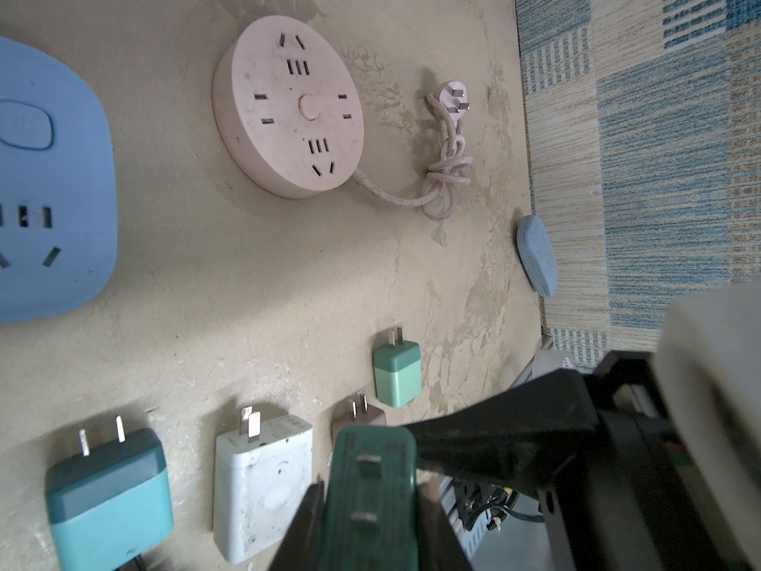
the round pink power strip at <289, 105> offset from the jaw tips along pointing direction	0.152 m
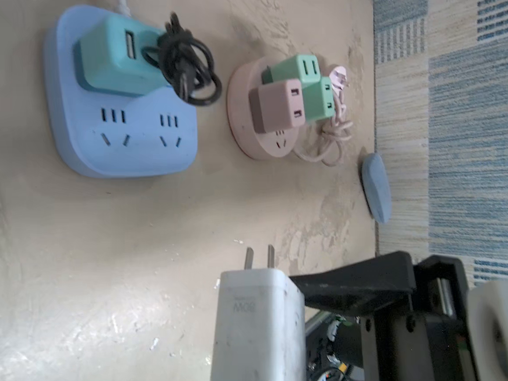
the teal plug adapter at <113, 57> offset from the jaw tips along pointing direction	0.113 m
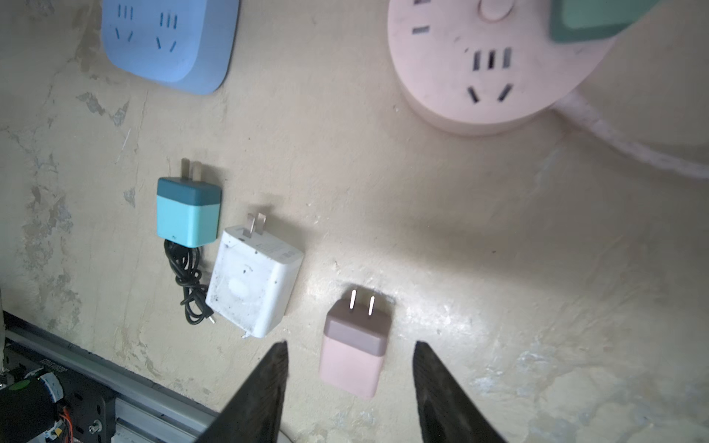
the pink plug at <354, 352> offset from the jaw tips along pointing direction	0.045 m
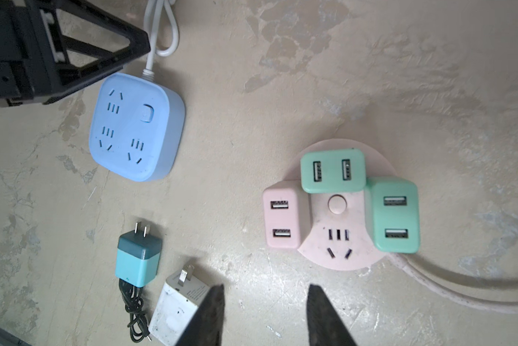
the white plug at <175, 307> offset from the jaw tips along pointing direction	0.100 m
